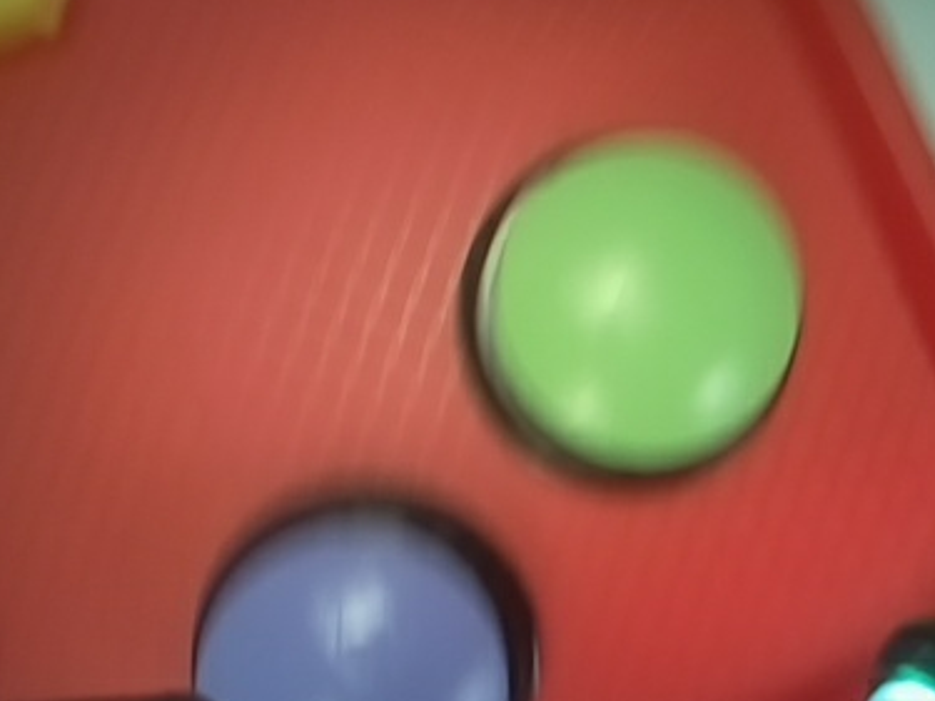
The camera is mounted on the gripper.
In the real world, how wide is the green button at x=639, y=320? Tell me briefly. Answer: 0.074 m wide.
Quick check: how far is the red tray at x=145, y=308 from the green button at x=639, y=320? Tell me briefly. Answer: Just about 0.128 m.
